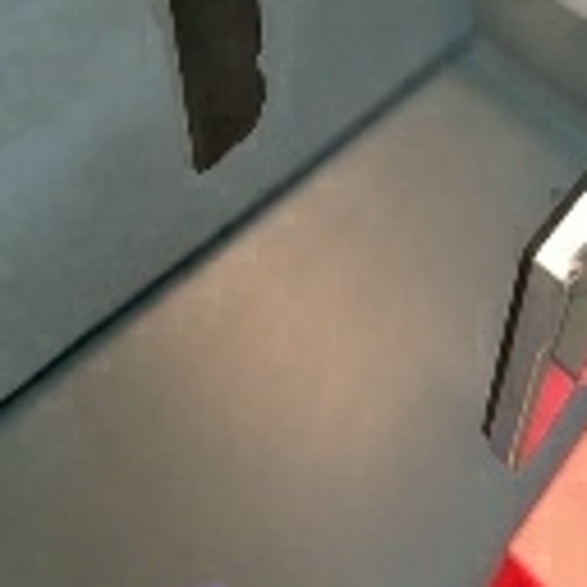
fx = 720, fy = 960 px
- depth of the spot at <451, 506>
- 35.1 cm
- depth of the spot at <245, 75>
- 16.3 cm
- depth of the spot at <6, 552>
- 32.2 cm
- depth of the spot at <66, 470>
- 34.6 cm
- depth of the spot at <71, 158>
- 38.7 cm
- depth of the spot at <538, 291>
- 11.1 cm
